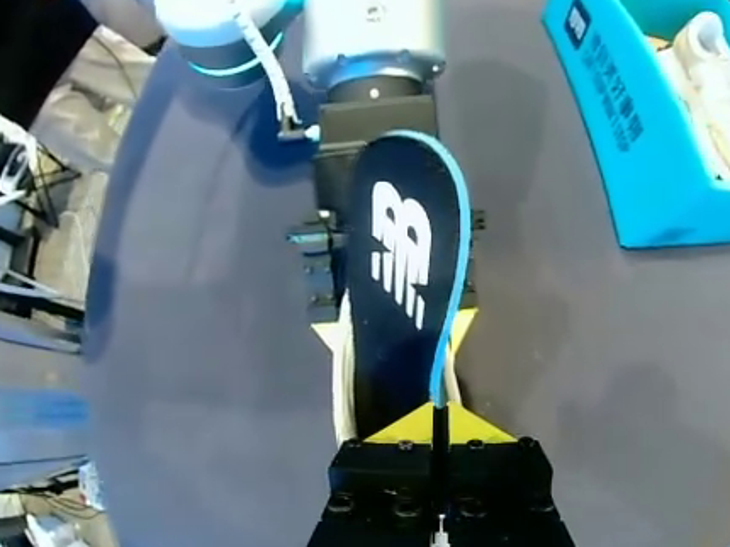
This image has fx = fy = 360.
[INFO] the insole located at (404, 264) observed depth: 132mm
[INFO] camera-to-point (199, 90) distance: 433mm
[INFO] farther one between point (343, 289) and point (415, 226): point (343, 289)
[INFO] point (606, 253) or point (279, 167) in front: point (606, 253)
